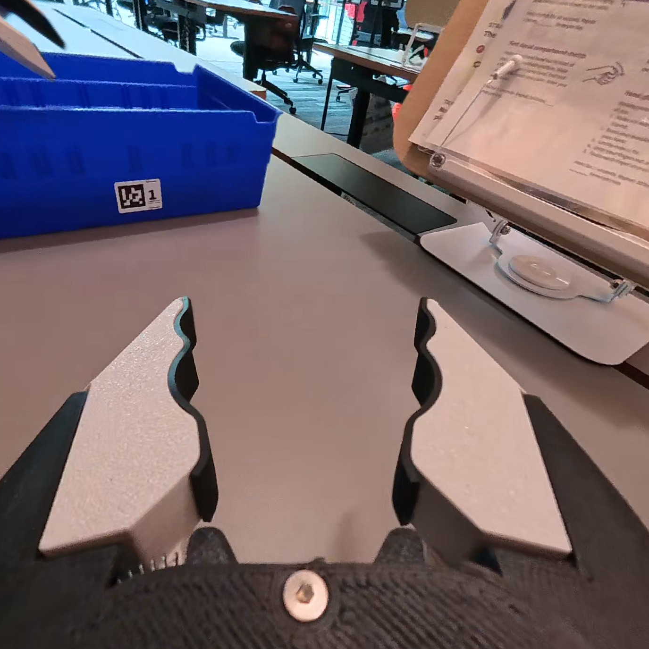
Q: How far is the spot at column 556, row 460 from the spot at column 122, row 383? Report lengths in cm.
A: 9.3 centimeters.
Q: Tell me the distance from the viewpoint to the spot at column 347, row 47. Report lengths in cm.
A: 204.8 centimeters.
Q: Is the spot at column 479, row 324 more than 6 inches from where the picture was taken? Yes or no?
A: Yes.
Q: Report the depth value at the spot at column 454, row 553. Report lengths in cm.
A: 6.7 centimeters.
